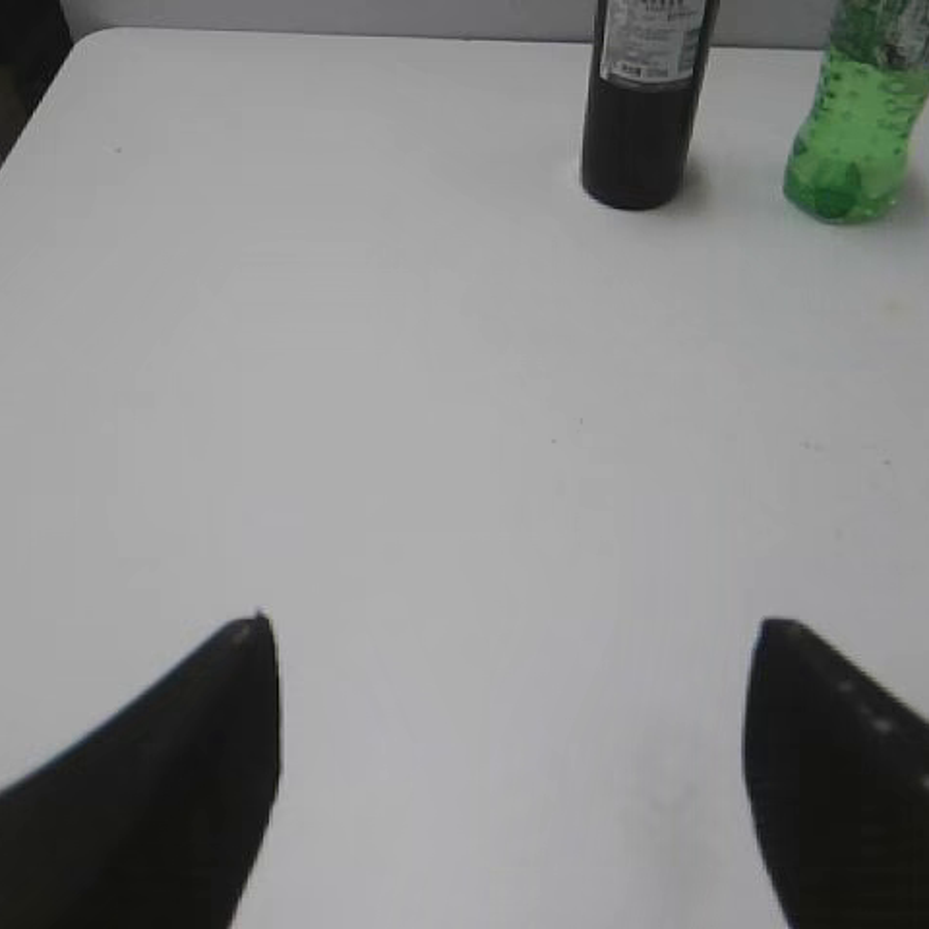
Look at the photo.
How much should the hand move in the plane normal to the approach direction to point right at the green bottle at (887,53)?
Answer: Move the gripper 18.3 centimetres to the right and 8.0 centimetres up.
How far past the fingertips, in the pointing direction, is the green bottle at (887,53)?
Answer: 39.2 centimetres from the fingertips.
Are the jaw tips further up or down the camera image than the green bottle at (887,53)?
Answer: In the camera image, the jaw tips appear further down.
